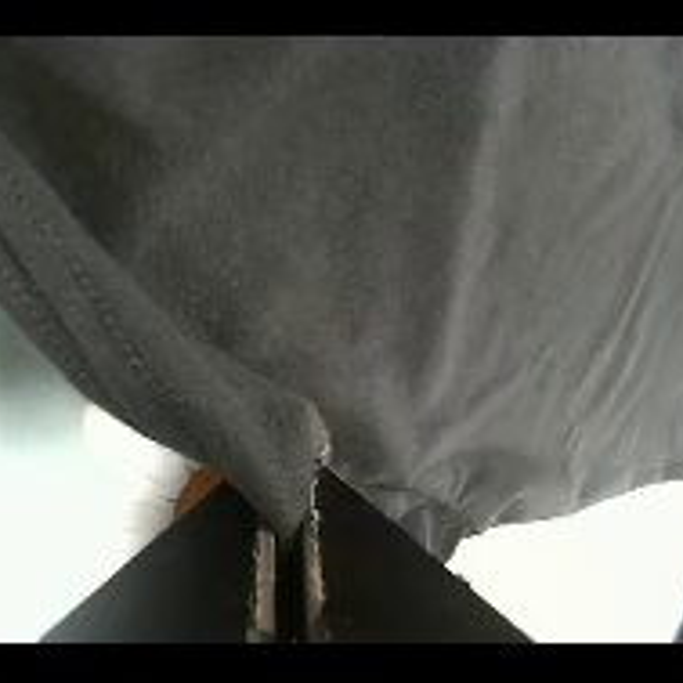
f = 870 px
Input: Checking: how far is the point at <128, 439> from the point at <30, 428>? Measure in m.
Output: approximately 0.026 meters
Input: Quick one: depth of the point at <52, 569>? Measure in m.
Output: approximately 0.191 meters
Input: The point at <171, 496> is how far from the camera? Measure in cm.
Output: approximately 21.1 centimeters
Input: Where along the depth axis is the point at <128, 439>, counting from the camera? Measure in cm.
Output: approximately 19.5 centimeters
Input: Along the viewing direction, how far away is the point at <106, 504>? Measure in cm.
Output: approximately 19.6 centimeters
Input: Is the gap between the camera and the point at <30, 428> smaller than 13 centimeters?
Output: no
